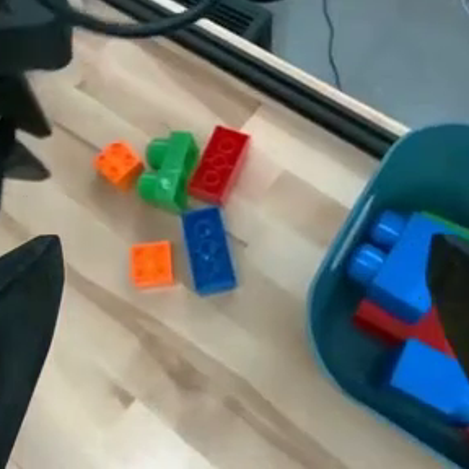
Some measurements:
**How much length does the green block seen at (171, 152) have (millimetres)?**
~64mm

**What's the range from the camera to the green block seen at (171, 152) (millimetres)?**
~443mm

